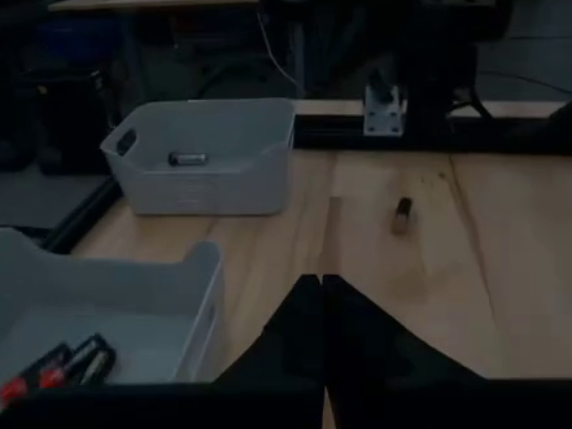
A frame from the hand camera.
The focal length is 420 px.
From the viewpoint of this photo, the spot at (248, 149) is 53 cm away.
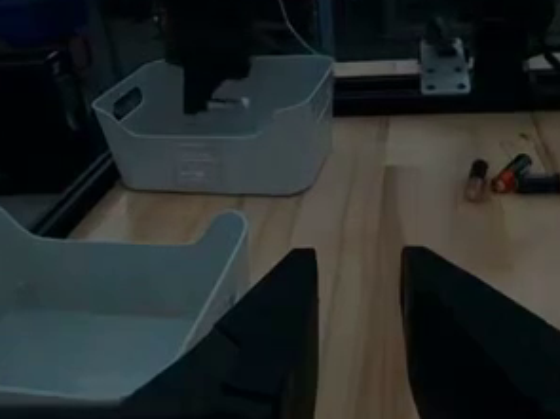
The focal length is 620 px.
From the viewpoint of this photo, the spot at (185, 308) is 39 cm away.
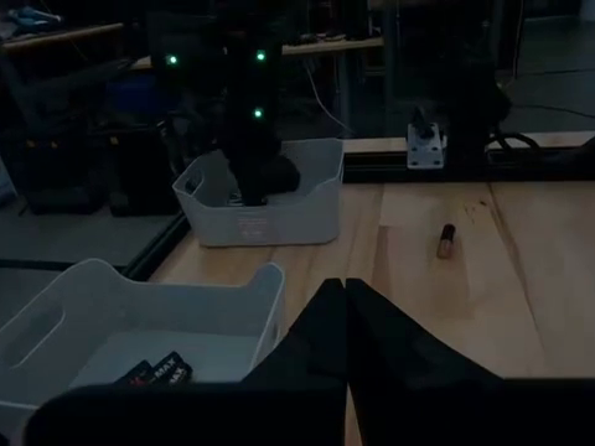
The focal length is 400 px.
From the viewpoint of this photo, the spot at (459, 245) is 43 cm away.
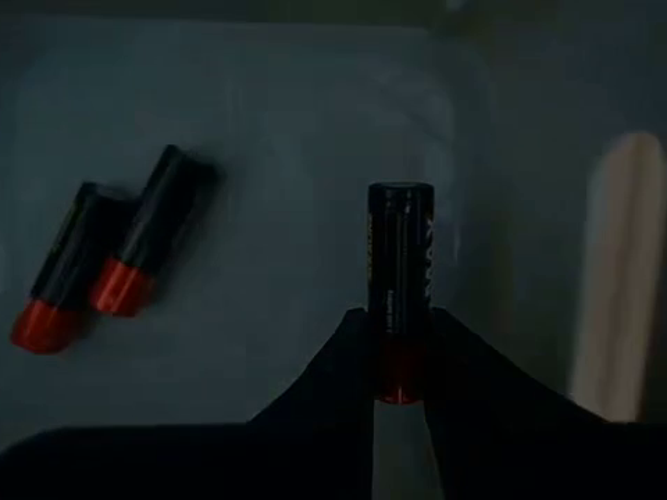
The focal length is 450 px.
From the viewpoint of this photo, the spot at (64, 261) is 12 cm away.
